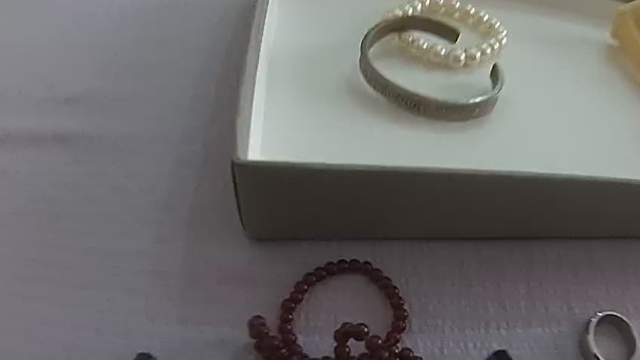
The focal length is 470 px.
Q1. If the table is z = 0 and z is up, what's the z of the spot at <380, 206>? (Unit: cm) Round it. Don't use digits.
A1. Two centimetres.

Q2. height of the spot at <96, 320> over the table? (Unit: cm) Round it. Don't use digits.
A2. Zero centimetres.

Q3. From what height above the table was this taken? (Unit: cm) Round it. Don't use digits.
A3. Twelve centimetres.

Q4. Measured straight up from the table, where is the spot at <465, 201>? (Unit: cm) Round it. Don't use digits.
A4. Two centimetres.

